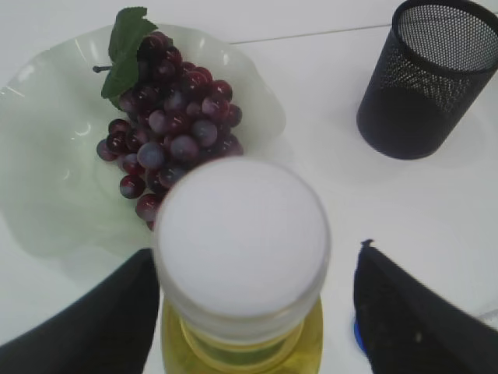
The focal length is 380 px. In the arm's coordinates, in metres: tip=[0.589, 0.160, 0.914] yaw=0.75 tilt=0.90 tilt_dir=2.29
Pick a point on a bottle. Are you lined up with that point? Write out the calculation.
Bottle: pixel (243, 237)
Going straight down, the gripper lands at: (256, 275)
Error right in the image ≈ -0.006 m
Error up in the image ≈ -0.005 m, ignoring height (the point only appears above the landing spot because of the viewpoint)
Image right, in the arm's axes = (cos(yaw), sin(yaw)) = (cos(0.75), sin(0.75)) = (0.732, 0.682)
Image up, in the arm's axes = (-sin(yaw), cos(yaw)) = (-0.682, 0.732)
Move = error right · image right + error up · image up = -0.006 · (0.732, 0.682) + (-0.005) · (-0.682, 0.732) = (-0.001, -0.008) m
New position = tip + move = (0.589, 0.160) + (-0.001, -0.008) = (0.588, 0.152) m
Distance to move = √((-0.001)² + (-0.008)²) = 0.008 m
Lined up (within 0.02 m)? 0.008 < 0.02, so yes
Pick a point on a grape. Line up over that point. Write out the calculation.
Grape: pixel (132, 185)
Going straight down, the gripper lands at: (256, 275)
Error right in the image ≈ -0.084 m
Error up in the image ≈ 0.103 m
Image right, in the arm's axes = (cos(yaw), sin(yaw)) = (cos(0.75), sin(0.75)) = (0.732, 0.682)
Image up, in the arm's axes = (-sin(yaw), cos(yaw)) = (-0.682, 0.732)
Move = error right · image right + error up · image up = -0.084 · (0.732, 0.682) + 0.103 · (-0.682, 0.732) = (-0.132, 0.018) m
New position = tip + move = (0.589, 0.160) + (-0.132, 0.018) = (0.457, 0.178) m
Distance to move = √((-0.132)² + 0.018²) = 0.133 m
Lined up to begin with (within 0.02 m)? 0.133 ≥ 0.02, so no
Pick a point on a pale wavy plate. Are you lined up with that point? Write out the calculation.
Pale wavy plate: pixel (63, 202)
Going straight down, the gripper lands at: (256, 275)
Error right in the image ≈ -0.137 m
Error up in the image ≈ 0.093 m
Image right, in the arm's axes = (cos(yaw), sin(yaw)) = (cos(0.75), sin(0.75)) = (0.732, 0.682)
Image up, in the arm's axes = (-sin(yaw), cos(yaw)) = (-0.682, 0.732)
Move = error right · image right + error up · image up = -0.137 · (0.732, 0.682) + 0.093 · (-0.682, 0.732) = (-0.164, -0.025) m
New position = tip + move = (0.589, 0.160) + (-0.164, -0.025) = (0.425, 0.135) m
Distance to move = √((-0.164)² + (-0.025)²) = 0.166 m
Lined up (within 0.02 m)? 0.166 ≥ 0.02, so no
